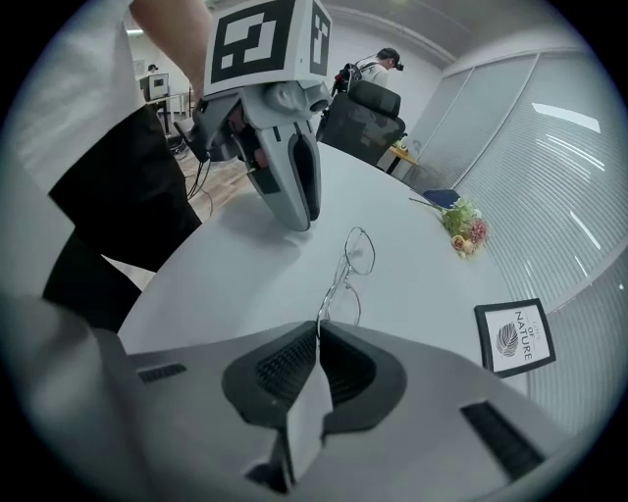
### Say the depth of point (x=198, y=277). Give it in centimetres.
11.5

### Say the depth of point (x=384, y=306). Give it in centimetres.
15.8

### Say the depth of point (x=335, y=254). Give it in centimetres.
18.2

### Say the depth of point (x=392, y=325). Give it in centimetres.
14.7

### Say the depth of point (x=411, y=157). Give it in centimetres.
155.9

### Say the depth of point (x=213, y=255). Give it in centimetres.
13.3

